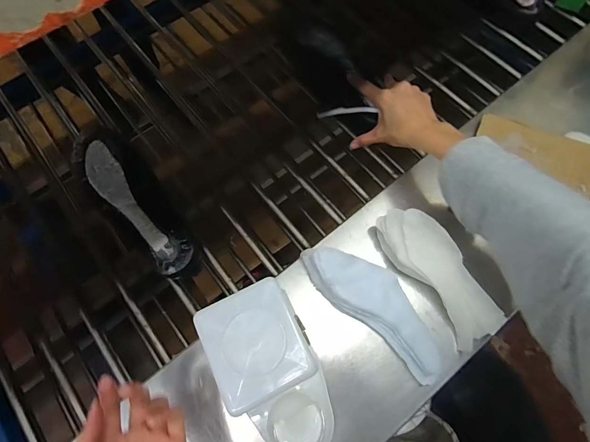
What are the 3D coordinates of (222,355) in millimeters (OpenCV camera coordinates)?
(-72, 134, 336)

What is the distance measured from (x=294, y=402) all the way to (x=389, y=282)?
0.18 meters

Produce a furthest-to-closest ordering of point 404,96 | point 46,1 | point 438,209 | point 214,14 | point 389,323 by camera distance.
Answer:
point 214,14 > point 438,209 > point 404,96 > point 389,323 > point 46,1

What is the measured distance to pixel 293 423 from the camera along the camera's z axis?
378mm

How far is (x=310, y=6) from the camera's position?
3.495 feet

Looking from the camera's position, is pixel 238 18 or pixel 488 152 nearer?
pixel 488 152

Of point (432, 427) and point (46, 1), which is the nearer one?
point (46, 1)

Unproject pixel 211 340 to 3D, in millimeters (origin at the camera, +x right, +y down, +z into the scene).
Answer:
(-85, 120, 341)

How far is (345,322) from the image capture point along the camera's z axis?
448mm

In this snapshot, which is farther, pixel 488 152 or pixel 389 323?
pixel 389 323

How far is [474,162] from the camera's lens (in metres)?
0.38

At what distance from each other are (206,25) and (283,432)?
1.08 metres

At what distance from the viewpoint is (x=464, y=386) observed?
57.0 cm

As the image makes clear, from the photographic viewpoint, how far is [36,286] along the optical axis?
37.35 inches

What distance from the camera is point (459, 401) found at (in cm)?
56.4

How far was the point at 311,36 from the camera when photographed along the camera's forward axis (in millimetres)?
595

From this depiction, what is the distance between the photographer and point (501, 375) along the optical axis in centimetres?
58.2

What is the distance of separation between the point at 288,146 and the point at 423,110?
1.908 ft

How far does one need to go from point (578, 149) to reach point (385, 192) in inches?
11.71

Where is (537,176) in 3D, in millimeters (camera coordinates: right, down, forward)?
(241, -44, 339)

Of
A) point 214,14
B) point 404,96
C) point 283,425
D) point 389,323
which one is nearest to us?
point 283,425

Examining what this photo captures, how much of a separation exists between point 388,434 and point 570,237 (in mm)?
289

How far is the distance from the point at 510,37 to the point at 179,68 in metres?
0.82
